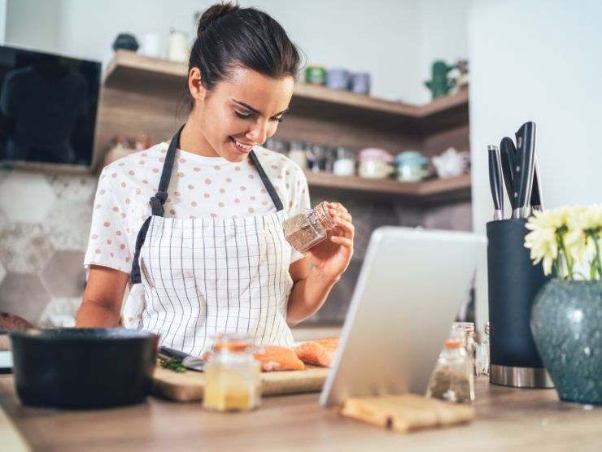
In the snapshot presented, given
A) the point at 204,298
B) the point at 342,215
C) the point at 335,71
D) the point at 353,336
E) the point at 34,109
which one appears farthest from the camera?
the point at 335,71

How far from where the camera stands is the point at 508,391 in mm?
968

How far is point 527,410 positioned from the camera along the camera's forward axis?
2.67 ft

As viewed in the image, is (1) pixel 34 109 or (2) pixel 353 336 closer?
(2) pixel 353 336

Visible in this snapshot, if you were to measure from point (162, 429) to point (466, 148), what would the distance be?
3.06 meters

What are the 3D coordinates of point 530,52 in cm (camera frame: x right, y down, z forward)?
(89, -67, 250)

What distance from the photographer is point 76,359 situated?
28.3 inches

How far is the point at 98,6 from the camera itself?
9.56 feet

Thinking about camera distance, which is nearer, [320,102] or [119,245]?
[119,245]

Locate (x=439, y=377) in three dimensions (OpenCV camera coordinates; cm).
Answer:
(19, 21, 87)

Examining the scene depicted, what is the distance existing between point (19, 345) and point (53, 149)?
6.63ft

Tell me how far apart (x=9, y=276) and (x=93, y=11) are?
48.3 inches

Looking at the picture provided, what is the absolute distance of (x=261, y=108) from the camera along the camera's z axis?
1.44 m

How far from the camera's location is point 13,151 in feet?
8.29

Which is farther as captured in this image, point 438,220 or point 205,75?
point 438,220

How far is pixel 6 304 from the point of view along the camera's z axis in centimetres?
266

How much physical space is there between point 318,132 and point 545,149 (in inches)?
53.4

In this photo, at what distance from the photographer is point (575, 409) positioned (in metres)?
0.83

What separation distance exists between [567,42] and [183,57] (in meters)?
1.53

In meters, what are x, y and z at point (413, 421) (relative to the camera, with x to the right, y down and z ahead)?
(0.12, 0.20, 0.67)

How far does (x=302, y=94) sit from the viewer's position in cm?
304

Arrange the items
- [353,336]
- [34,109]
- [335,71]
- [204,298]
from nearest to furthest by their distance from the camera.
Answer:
1. [353,336]
2. [204,298]
3. [34,109]
4. [335,71]

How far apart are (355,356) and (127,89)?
8.03ft
